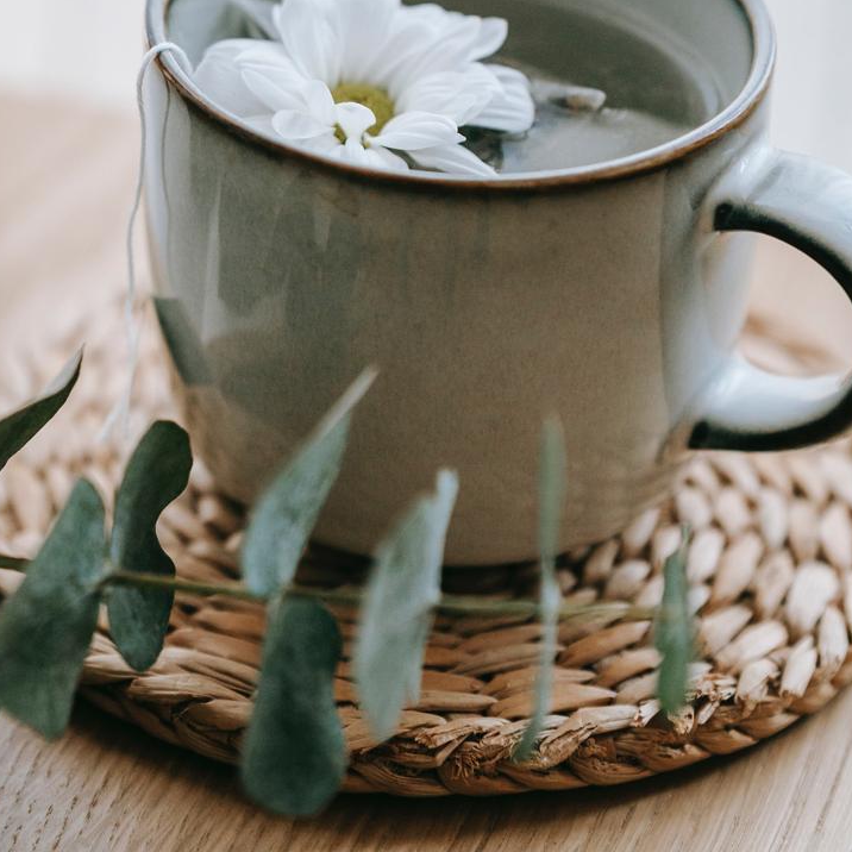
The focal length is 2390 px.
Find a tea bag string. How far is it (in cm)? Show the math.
Location: (133, 324)
Endpoints: (119, 444), (158, 42)
Span in pixels = √((158 - 119)² + (444 - 42)²) = 404 px
Physical span ≈ 6.7 cm
Depth = focal length · physical span / span in pixels = 2390 · 6.7 / 404 = 39.6 cm
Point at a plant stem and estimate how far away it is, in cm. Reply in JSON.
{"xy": [116, 572], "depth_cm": 31.4}
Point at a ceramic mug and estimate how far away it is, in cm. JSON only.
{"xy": [499, 248], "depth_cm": 31.8}
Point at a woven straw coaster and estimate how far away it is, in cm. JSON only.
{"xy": [474, 700], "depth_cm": 34.7}
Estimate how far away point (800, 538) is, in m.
0.384
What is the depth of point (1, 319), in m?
0.456
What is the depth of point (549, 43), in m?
0.369
